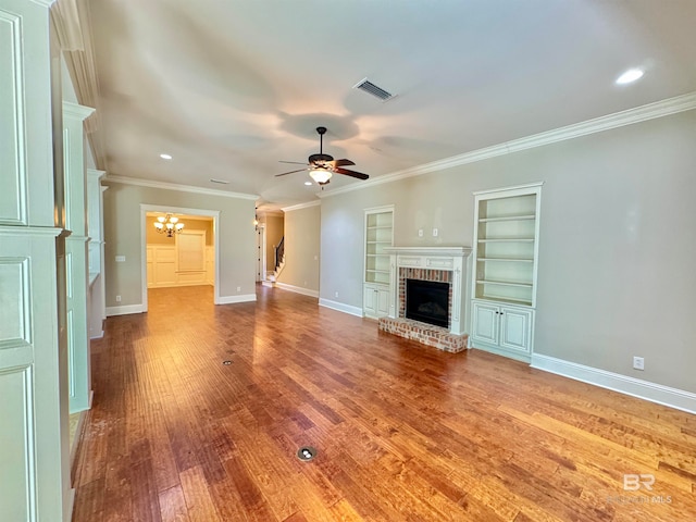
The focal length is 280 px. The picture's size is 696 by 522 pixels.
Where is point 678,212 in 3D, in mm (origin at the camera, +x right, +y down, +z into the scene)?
(3374, -495, 2898)

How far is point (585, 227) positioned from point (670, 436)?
2.18 metres

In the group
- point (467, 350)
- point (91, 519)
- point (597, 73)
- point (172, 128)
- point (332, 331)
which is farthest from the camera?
point (332, 331)

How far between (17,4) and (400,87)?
246cm

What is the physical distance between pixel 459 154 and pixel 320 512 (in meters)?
4.72

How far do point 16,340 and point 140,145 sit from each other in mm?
4075

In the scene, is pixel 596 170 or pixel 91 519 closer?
pixel 91 519

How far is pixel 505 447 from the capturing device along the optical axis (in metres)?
2.24

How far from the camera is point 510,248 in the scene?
4.45 meters

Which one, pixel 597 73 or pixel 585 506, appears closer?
pixel 585 506

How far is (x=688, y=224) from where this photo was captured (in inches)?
112

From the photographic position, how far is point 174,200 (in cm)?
680

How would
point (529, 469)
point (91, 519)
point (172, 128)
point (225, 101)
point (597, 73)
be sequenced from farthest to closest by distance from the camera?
point (172, 128), point (225, 101), point (597, 73), point (529, 469), point (91, 519)

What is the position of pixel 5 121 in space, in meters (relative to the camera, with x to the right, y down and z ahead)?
(-1.42, -0.58, 1.18)

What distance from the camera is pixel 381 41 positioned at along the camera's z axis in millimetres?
2119

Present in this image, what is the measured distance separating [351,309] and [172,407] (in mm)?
4438

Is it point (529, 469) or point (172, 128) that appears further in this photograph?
point (172, 128)

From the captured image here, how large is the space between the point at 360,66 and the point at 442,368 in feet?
11.5

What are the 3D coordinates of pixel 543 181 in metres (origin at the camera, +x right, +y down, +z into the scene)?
(2.62, -1.07, 3.80)

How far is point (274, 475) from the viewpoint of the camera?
6.34ft

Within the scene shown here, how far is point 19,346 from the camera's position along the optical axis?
4.03ft

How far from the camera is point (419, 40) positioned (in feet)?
6.89

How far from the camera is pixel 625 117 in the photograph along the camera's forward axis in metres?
3.12
